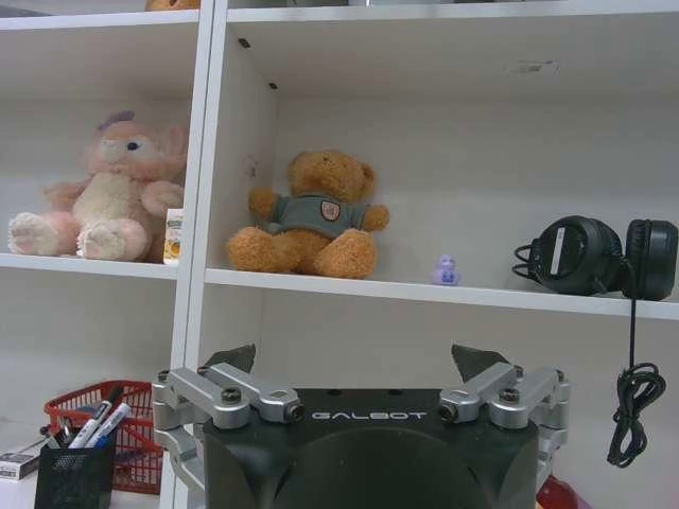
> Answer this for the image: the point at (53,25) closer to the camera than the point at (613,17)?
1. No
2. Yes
1
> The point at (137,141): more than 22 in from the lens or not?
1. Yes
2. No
1
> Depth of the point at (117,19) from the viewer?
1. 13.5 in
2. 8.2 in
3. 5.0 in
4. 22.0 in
4
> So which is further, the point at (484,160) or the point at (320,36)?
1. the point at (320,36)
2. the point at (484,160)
2
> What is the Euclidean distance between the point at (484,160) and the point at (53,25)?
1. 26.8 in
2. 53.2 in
1
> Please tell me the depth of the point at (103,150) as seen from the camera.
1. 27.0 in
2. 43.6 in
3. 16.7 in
1
